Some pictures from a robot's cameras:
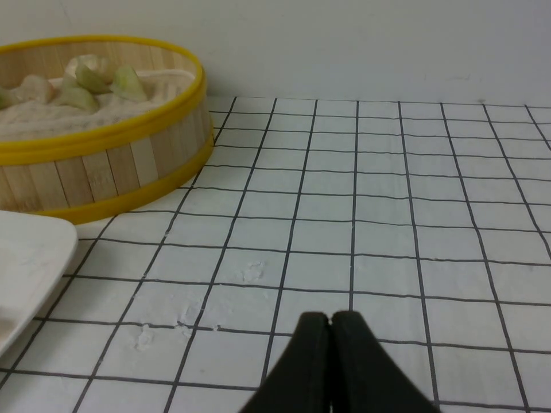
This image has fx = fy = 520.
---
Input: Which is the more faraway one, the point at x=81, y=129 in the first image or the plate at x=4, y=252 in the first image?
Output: the point at x=81, y=129 in the first image
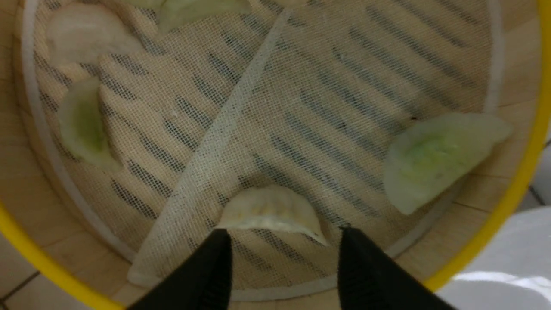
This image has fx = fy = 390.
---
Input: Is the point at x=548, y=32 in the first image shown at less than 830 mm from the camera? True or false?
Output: true
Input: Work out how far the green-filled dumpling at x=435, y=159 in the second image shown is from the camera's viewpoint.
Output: 176 mm
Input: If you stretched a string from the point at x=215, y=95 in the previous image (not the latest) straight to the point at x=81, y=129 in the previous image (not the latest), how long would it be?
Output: 179 mm
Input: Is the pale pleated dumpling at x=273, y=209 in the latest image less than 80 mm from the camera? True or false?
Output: false
